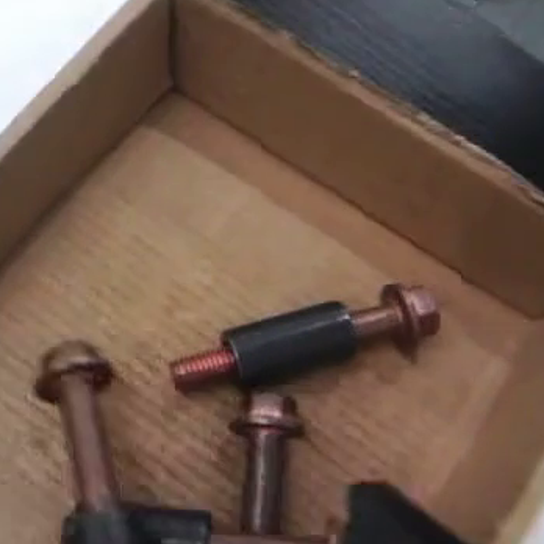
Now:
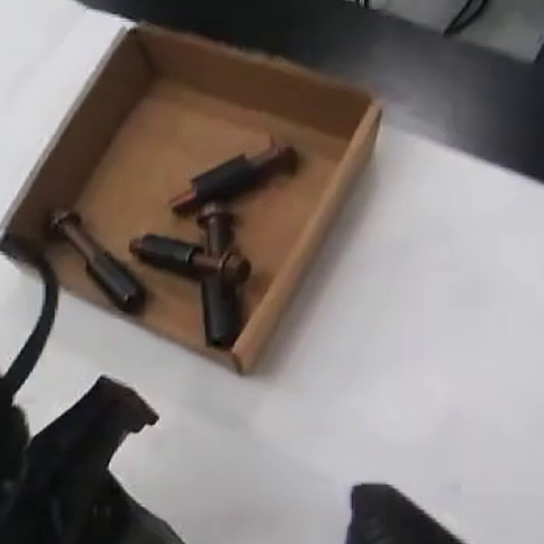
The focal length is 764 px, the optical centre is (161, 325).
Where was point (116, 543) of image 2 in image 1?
moved
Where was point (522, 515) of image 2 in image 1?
out of view
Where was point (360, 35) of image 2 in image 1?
[537, 122]
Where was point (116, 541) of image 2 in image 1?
moved
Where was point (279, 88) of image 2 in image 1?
[429, 193]
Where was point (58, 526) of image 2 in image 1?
moved
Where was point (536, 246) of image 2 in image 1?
out of view
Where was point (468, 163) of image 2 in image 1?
out of view
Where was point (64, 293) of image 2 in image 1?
out of view
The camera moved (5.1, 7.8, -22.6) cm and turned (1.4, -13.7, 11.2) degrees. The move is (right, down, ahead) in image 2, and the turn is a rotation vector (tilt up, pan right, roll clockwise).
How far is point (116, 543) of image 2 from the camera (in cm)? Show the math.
Match in image 1: it moved, so can't triangulate
Depth ≈ 27.5 cm
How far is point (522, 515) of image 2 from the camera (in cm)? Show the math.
Match in image 1: out of view, so can't triangulate
Depth ≈ 33.9 cm
